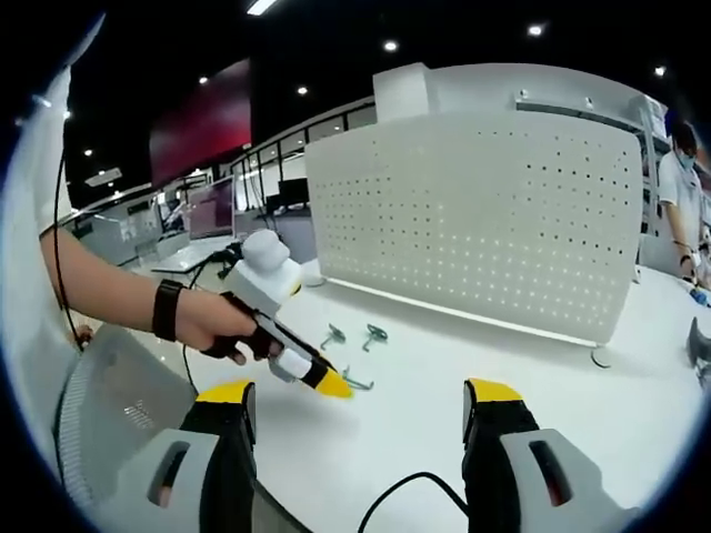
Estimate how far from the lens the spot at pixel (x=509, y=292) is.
Roughly 34.7 centimetres
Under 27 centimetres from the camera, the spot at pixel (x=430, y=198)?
No
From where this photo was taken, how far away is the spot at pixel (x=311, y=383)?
Roughly 21.0 centimetres
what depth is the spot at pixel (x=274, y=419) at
Roughly 24.3 centimetres
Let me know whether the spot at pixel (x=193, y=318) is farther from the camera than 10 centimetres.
Yes
